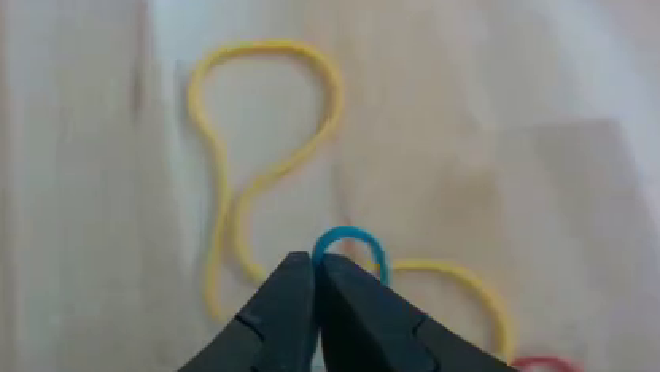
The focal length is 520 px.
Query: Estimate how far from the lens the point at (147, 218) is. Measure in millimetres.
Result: 136 millimetres
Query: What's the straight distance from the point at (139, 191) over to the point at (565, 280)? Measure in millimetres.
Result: 119 millimetres
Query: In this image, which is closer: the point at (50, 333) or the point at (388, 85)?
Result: the point at (50, 333)
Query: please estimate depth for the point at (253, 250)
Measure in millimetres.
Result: 138 millimetres
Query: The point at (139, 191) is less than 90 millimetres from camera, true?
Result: nope
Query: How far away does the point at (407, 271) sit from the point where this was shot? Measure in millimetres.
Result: 142 millimetres
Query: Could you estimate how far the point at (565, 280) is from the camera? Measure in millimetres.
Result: 147 millimetres
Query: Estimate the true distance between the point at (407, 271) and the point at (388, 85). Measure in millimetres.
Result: 56 millimetres
